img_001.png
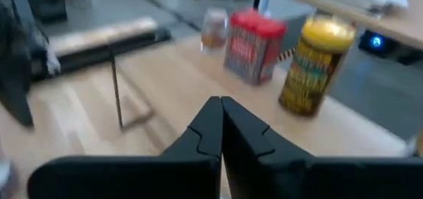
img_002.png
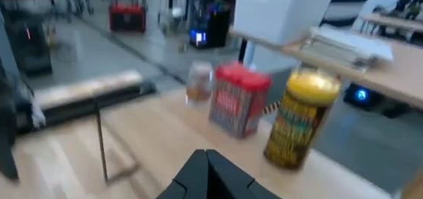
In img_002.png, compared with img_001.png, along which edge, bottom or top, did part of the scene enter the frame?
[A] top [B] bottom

A

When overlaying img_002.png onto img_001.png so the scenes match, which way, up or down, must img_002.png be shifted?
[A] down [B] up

B

